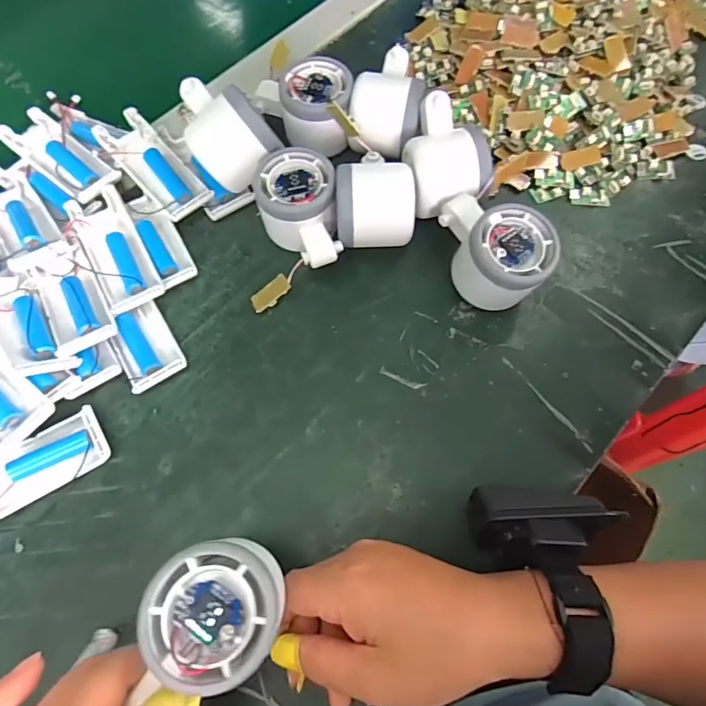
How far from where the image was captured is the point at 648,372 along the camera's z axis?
0.32 metres

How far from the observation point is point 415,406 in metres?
0.32

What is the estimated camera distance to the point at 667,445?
0.85m

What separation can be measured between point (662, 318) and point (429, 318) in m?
0.17

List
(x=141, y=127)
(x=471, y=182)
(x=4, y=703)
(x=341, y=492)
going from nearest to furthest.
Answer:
1. (x=4, y=703)
2. (x=341, y=492)
3. (x=471, y=182)
4. (x=141, y=127)

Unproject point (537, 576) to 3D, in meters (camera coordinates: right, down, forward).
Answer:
(0.096, 0.116, 0.243)

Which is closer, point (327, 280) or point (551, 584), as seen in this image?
point (551, 584)

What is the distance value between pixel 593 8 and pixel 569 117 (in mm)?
113

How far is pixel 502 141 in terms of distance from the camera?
392mm

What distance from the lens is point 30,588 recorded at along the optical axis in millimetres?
286

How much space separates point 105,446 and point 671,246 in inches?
17.15

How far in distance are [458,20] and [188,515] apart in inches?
19.04

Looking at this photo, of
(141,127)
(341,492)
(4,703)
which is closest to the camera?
(4,703)

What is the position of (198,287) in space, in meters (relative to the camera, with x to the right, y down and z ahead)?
(-0.119, -0.051, 0.359)

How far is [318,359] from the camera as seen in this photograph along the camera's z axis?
0.34m

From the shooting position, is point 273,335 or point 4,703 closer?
point 4,703

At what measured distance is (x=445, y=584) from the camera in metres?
0.23

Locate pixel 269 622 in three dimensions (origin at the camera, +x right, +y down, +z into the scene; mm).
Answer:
(-36, 116, 202)

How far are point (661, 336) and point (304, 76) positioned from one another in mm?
332

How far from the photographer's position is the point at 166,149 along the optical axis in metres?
0.38

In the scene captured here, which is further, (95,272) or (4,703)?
(95,272)

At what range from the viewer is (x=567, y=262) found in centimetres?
35.7

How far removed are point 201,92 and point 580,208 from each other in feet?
1.01
